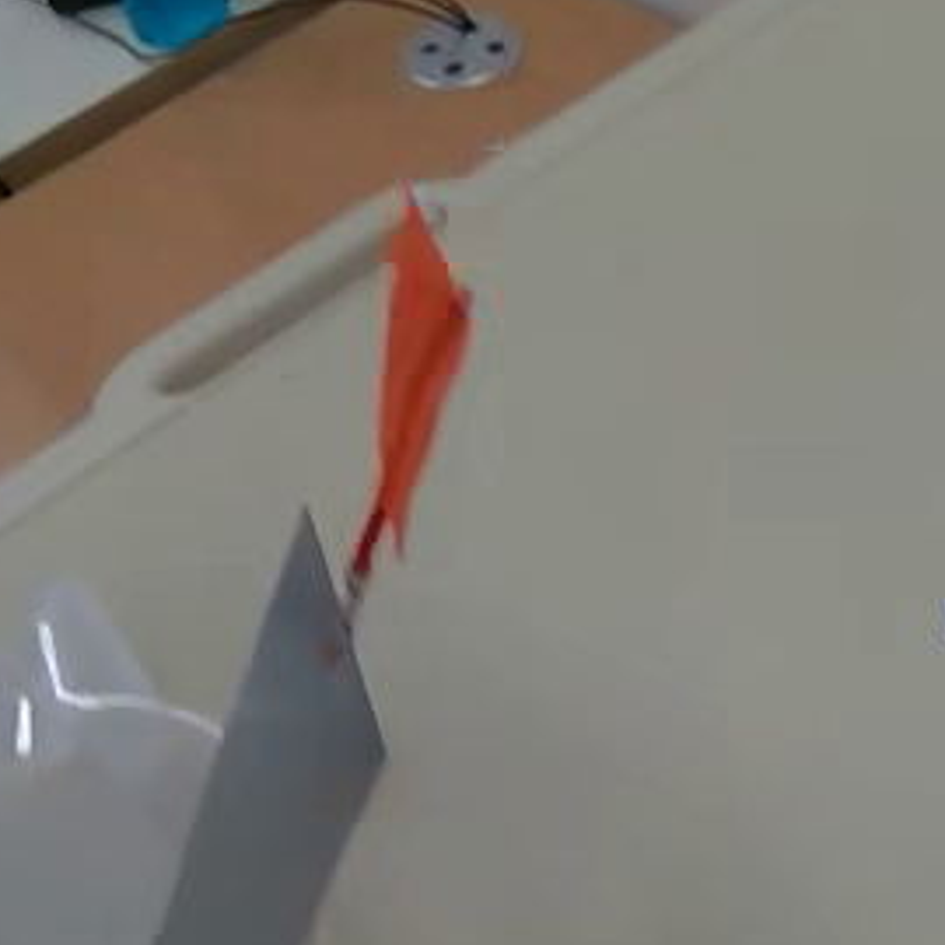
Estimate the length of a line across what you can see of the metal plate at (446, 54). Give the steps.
Physical size ≈ 7.3 cm
Edge pixels: (402, 61), (520, 44)
Size in the image = √((520 − 402)² + (61 − 44)²) = 119 px
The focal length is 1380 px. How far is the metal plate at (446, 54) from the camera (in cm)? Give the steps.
Distance from the camera = focal length × physical size / size in the image = 1380 × 7.3 / 119 = 84.7 cm
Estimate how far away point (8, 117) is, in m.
0.857
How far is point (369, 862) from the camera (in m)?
0.288
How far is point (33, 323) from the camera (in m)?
0.749
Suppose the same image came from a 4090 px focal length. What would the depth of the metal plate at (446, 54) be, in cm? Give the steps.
Distance from the camera = focal length × physical size / size in the image = 4090 × 7.3 / 119 = 250.9 cm
